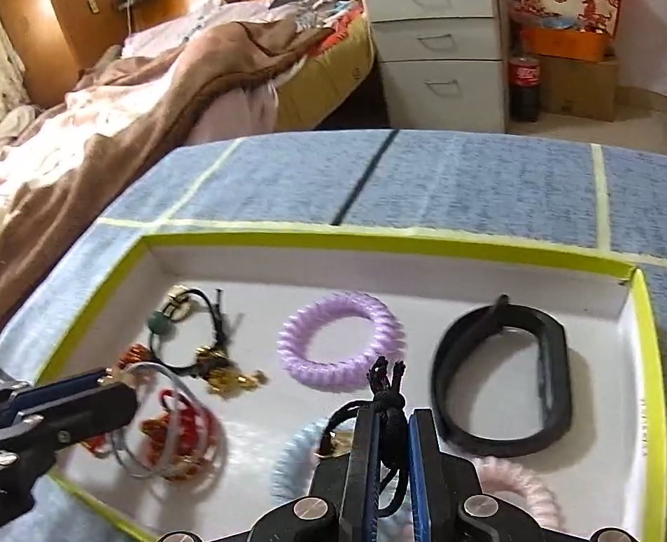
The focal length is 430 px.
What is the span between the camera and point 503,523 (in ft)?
0.21

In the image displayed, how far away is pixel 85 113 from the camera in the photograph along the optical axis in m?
1.10

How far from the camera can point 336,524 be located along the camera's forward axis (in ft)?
0.24

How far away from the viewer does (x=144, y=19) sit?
6.146ft

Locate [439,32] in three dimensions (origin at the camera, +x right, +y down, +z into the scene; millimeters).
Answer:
(277, -692, 1076)

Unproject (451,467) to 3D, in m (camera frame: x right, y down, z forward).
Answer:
(0.026, 0.044, 0.087)

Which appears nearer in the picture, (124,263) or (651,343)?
(651,343)

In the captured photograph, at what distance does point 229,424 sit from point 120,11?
2464 millimetres

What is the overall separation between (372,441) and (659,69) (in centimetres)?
175.6

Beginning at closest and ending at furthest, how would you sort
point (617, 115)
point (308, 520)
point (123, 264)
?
point (308, 520)
point (123, 264)
point (617, 115)

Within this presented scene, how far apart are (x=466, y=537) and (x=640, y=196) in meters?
0.24

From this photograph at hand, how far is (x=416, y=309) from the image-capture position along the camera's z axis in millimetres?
195

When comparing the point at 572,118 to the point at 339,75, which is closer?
the point at 339,75

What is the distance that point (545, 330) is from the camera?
0.15 m

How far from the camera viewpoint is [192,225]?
30.8cm

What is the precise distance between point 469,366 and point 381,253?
0.07 meters

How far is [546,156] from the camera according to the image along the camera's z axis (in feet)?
0.85

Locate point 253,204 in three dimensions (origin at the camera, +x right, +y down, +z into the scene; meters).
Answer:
(-0.058, -0.049, 0.306)

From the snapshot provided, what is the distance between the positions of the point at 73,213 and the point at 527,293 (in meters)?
0.63

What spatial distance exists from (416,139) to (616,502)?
27.1 cm

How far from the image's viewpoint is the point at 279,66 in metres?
0.97

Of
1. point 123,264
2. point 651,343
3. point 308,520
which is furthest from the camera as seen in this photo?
point 123,264

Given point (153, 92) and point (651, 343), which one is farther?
point (153, 92)
